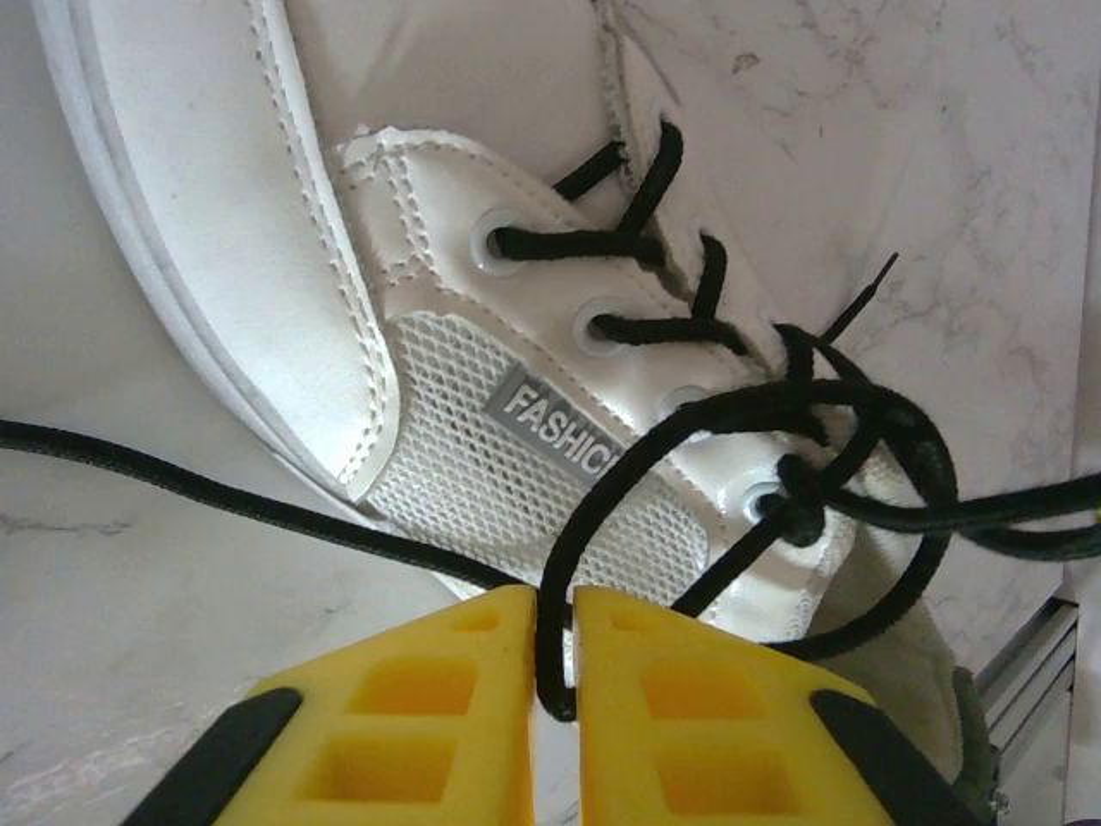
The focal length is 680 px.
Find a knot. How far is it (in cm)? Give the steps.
Location: (804, 503)
Edges: (791, 454), (809, 545)
Apparent span = sqrt((809 - 791)^2 + (545 - 454)^2) = 93 px
Real span ≈ 1.4 cm
Depth = focal length * real span / apparent span = 680 * 1.4 / 93 = 10.2 cm
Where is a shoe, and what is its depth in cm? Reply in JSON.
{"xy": [425, 231], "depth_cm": 9.0}
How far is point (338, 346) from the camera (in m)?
0.094
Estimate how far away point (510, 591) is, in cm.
8.7
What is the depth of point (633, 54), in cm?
10.3
